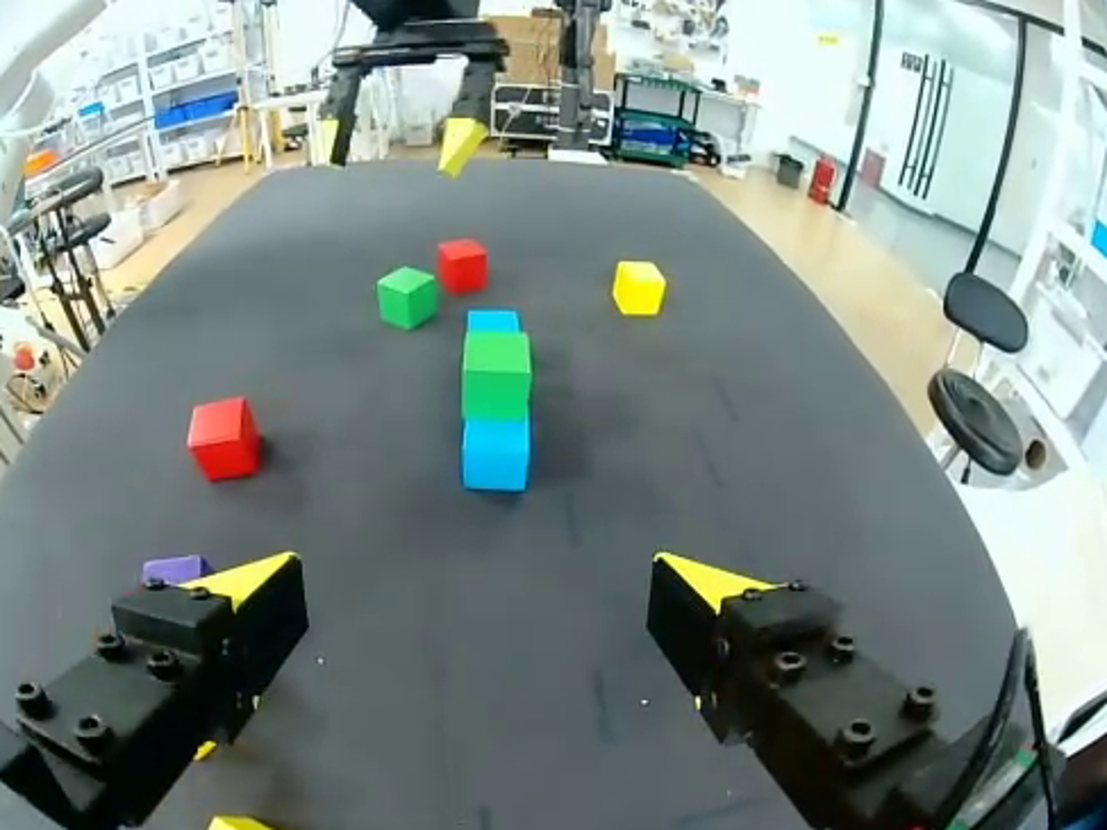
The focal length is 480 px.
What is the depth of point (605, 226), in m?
0.48
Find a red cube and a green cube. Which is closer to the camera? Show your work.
Red cube: at (223, 444), depth ≈ 21.1 cm
Green cube: at (405, 294), depth ≈ 31.2 cm
Comparison: 21.1 < 31.2
Answer: red cube
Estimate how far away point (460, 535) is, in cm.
21.2
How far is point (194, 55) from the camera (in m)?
2.91
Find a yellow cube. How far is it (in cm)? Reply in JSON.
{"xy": [639, 289], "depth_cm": 34.3}
